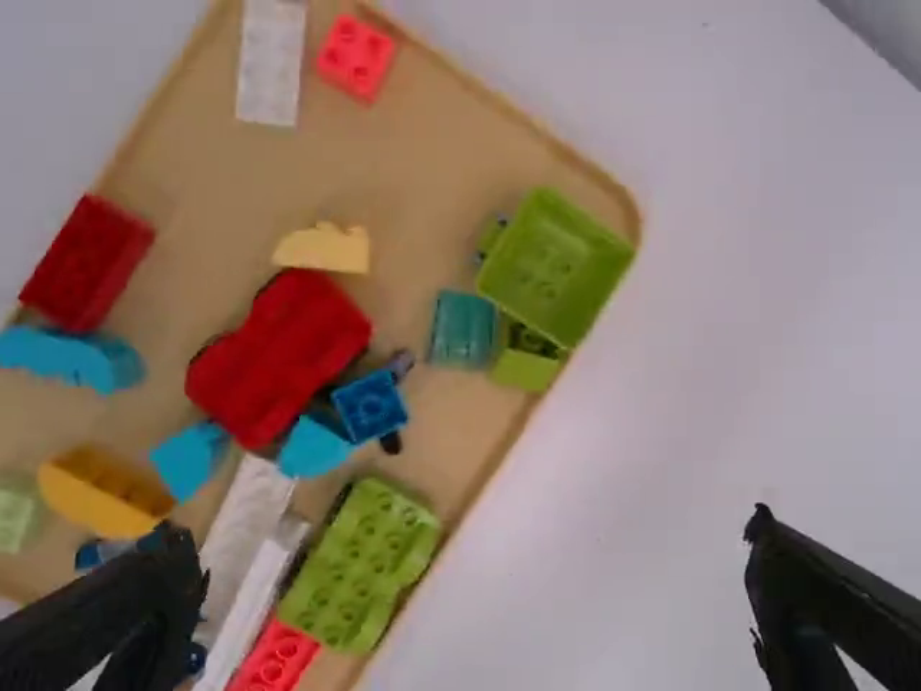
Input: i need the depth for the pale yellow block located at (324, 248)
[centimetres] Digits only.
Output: 28.6
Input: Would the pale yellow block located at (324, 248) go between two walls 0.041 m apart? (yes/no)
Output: Yes
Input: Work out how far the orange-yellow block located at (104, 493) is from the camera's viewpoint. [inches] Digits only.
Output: 11.2
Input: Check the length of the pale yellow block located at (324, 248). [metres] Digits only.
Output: 0.046
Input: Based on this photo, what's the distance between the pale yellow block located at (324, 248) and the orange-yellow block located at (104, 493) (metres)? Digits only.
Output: 0.168
